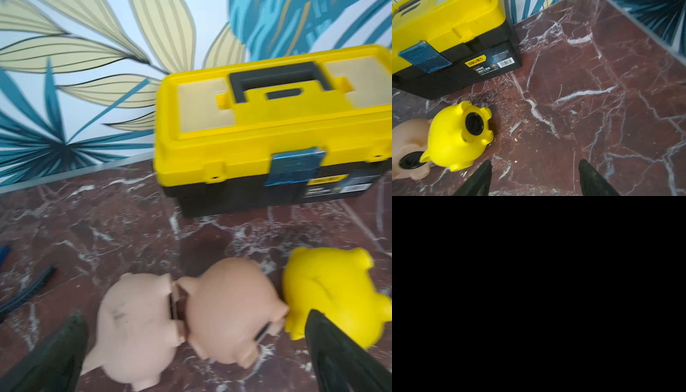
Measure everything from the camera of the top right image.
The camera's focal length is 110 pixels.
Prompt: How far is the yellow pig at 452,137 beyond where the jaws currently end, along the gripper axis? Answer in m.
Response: It's 0.081 m.

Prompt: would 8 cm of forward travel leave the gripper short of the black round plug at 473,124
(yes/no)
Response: yes

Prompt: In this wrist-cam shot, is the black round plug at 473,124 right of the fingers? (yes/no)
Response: no

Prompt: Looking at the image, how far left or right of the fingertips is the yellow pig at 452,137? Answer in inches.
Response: 5.4 in to the left.

